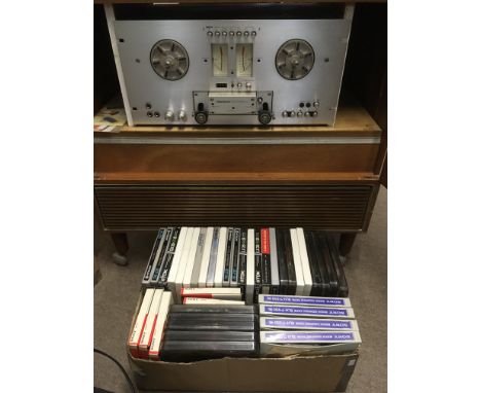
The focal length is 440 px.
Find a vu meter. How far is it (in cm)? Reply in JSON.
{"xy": [244, 60], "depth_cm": 90.5}
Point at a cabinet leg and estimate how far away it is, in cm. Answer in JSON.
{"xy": [120, 247], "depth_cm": 121.2}
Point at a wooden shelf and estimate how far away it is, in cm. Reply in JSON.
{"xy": [341, 128], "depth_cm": 97.5}
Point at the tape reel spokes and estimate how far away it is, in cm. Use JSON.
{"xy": [294, 59], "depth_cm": 89.3}
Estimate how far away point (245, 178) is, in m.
1.020
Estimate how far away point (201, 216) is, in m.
1.088
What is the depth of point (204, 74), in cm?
91.7
